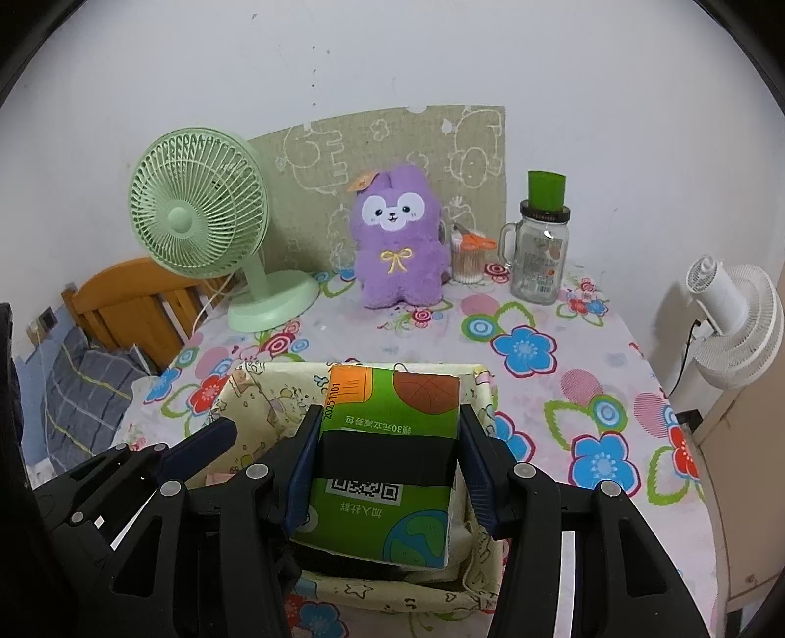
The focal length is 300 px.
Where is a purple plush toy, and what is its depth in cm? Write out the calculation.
Position in the image: (402, 257)
Opposite edges: (357, 246), (438, 231)
Apparent span = √((438 - 357)² + (246 - 231)²) = 82 px
Actual span ≈ 11.9 cm
Distance = focal length · actual span / apparent span = 300 · 11.9 / 82 = 43.5 cm
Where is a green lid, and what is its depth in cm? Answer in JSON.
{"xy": [546, 187], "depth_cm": 31.0}
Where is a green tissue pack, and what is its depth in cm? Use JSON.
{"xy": [396, 523], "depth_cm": 8.0}
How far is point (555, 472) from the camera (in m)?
0.217
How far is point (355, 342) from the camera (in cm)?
39.3
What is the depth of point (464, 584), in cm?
10.8
